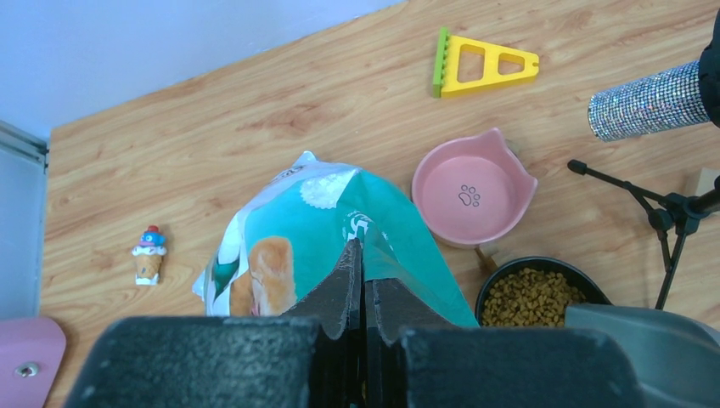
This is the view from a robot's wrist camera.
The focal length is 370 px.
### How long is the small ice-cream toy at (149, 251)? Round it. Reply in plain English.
At full length, the small ice-cream toy at (149, 251) measures close to 8 centimetres.

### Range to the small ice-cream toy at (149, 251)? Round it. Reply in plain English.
Seen from the camera, the small ice-cream toy at (149, 251) lies at a depth of 48 centimetres.

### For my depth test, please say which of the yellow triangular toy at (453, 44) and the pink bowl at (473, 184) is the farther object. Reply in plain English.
Of the pair the yellow triangular toy at (453, 44) and the pink bowl at (473, 184), the one farther out is the yellow triangular toy.

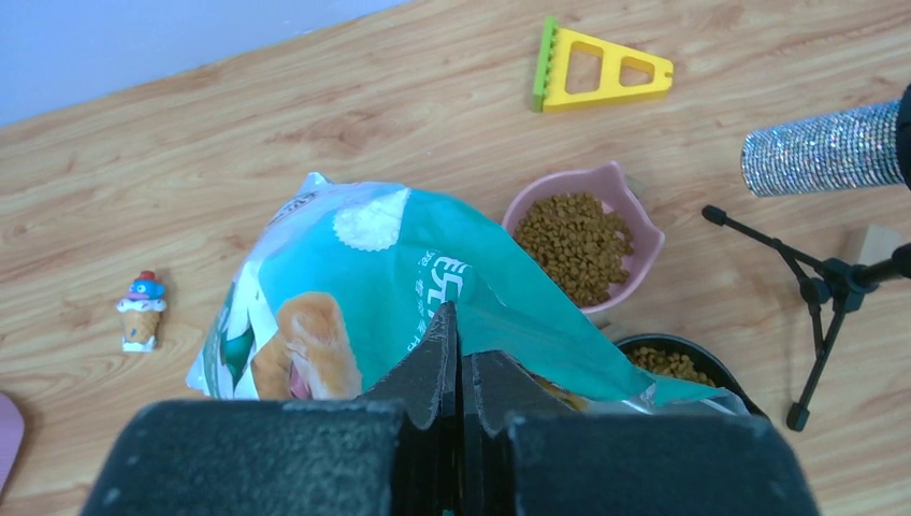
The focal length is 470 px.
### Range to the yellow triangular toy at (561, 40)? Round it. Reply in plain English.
Seen from the camera, the yellow triangular toy at (561, 40) lies at a depth of 49 centimetres.

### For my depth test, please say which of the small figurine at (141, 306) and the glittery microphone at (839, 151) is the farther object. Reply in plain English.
Of the pair the small figurine at (141, 306) and the glittery microphone at (839, 151), the one farther out is the small figurine.

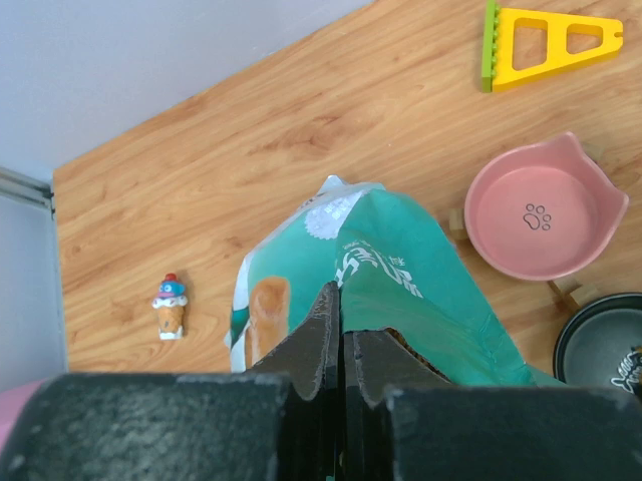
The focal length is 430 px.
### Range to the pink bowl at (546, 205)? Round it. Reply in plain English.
Seen from the camera, the pink bowl at (546, 205) lies at a depth of 41 centimetres.

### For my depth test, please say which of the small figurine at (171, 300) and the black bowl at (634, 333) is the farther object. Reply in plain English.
Of the pair the small figurine at (171, 300) and the black bowl at (634, 333), the one farther out is the small figurine.

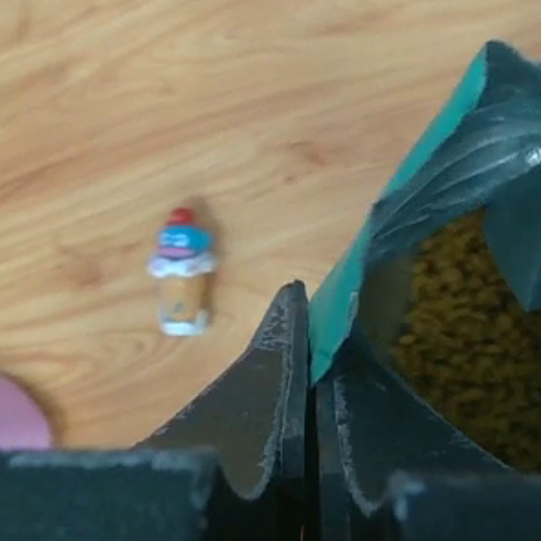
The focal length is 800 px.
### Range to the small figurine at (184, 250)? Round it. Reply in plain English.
Seen from the camera, the small figurine at (184, 250) lies at a depth of 50 centimetres.

